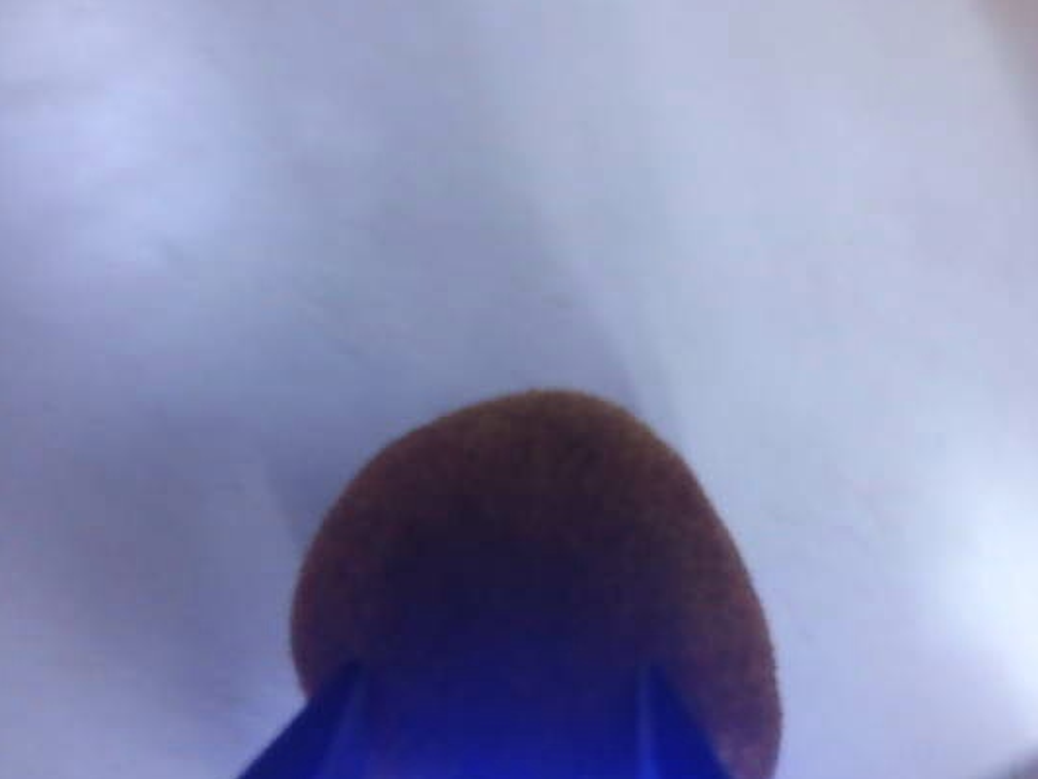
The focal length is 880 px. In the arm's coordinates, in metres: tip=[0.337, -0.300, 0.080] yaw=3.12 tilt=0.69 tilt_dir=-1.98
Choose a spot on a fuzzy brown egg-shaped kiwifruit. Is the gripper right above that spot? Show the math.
Fuzzy brown egg-shaped kiwifruit: at (526, 552)
Where the gripper would land: (471, 639)
Error right in the picture ~ 0.009 m
Error up in the picture ~ 0.009 m
Picture right, in the arm's axes = (cos(yaw), sin(yaw)) = (cos(3.12), sin(3.12)) = (-1.000, 0.022)
Picture up, in the arm's axes = (-sin(yaw), cos(yaw)) = (-0.022, -1.000)
Move = error right * picture right + error up * picture up = 0.009 * (-1.000, 0.022) + 0.009 * (-0.022, -1.000) = (-0.009, -0.009) m
Goal = tip + move = (0.337, -0.300) + (-0.009, -0.009) = (0.328, -0.309) m
Distance to move = sqrt((-0.009)**2 + (-0.009)**2) = 0.013 m
Lined up (within 0.02 m)? 0.013 < 0.02, so yes
